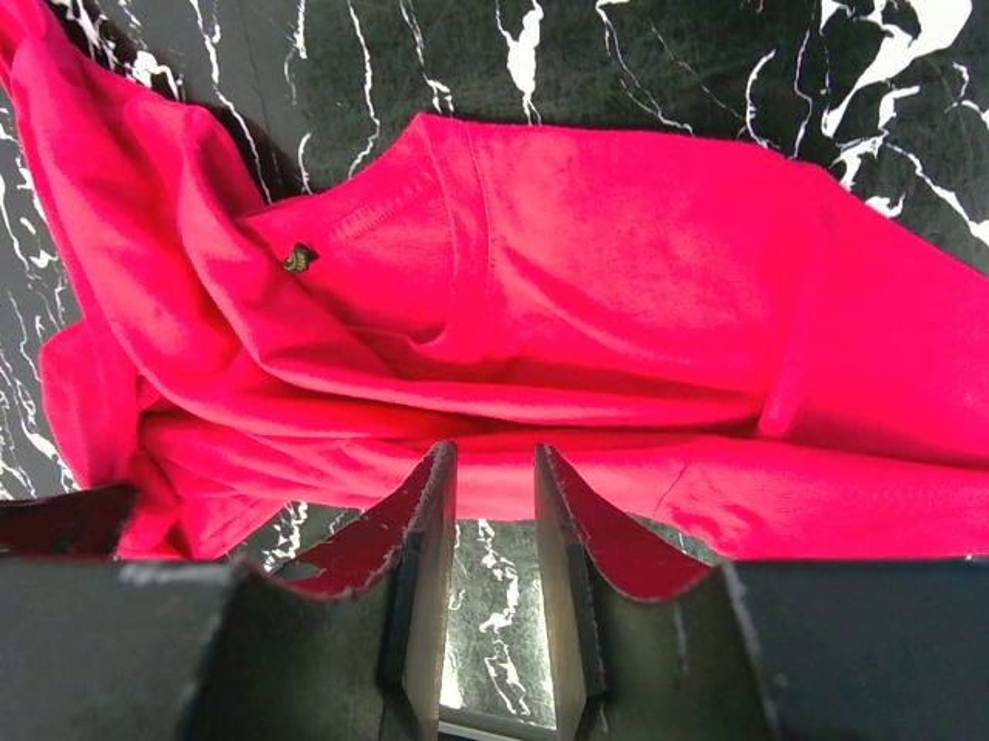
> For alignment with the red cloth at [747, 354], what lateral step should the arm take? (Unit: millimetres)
Estimate: 97 mm right.
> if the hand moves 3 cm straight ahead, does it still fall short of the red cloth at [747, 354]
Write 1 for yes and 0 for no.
1
